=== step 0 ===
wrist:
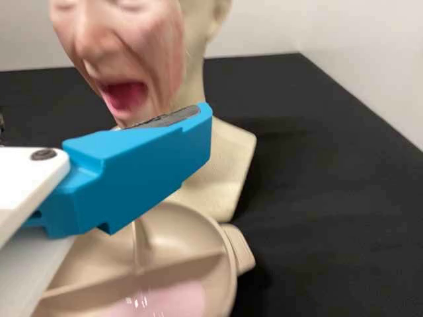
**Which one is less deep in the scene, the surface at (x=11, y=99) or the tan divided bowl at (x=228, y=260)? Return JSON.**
{"value": "tan divided bowl at (x=228, y=260)"}

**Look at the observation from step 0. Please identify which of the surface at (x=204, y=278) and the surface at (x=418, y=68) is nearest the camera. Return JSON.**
{"value": "surface at (x=204, y=278)"}

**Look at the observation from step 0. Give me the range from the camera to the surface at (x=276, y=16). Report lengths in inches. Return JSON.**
{"value_in": 38.6}

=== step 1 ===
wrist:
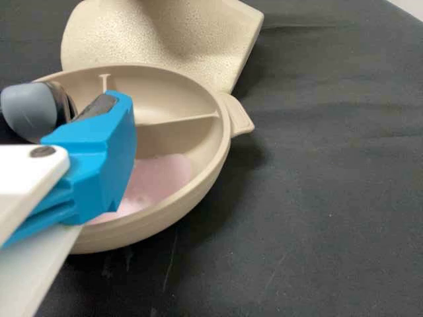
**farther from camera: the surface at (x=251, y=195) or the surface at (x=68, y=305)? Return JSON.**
{"value": "surface at (x=251, y=195)"}

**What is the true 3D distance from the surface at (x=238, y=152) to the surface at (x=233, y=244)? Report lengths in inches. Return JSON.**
{"value_in": 3.5}

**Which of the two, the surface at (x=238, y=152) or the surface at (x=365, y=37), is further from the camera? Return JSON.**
{"value": "surface at (x=365, y=37)"}

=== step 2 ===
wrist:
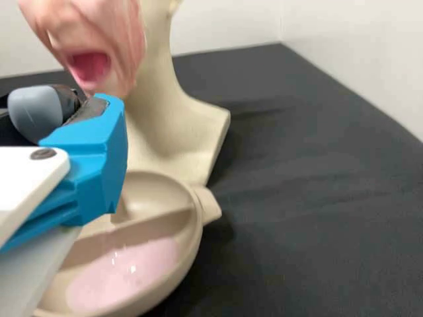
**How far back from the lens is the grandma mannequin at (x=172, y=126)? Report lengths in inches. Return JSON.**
{"value_in": 15.2}

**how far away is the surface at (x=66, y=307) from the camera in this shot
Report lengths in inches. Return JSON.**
{"value_in": 10.5}

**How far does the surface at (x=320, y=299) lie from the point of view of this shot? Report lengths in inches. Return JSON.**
{"value_in": 10.1}

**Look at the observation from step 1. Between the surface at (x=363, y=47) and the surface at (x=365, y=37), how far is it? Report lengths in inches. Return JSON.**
{"value_in": 1.4}

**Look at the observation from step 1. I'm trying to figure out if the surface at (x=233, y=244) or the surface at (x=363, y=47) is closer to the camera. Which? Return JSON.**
{"value": "surface at (x=233, y=244)"}

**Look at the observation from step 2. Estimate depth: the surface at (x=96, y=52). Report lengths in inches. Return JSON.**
{"value_in": 11.0}

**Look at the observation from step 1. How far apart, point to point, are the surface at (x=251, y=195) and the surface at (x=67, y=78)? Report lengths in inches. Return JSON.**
{"value_in": 7.0}

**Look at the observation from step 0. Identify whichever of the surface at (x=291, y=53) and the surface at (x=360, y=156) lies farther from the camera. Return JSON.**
{"value": "surface at (x=291, y=53)"}

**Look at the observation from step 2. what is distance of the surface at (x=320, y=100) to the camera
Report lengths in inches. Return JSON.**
{"value_in": 22.8}

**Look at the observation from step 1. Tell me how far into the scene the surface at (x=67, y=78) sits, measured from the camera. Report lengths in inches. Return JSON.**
{"value_in": 9.5}

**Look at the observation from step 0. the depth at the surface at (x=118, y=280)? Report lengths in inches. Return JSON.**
{"value_in": 10.6}

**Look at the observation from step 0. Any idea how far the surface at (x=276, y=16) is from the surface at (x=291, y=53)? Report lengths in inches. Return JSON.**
{"value_in": 5.2}

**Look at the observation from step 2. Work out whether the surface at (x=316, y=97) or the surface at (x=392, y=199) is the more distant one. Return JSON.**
{"value": "surface at (x=316, y=97)"}

